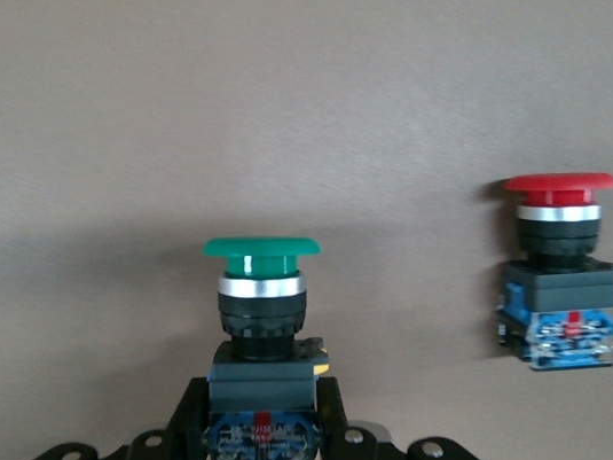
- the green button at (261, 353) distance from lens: 0.135 m
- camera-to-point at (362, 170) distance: 0.191 m
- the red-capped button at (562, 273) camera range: 0.172 m
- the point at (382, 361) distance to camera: 0.198 m
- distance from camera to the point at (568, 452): 0.207 m
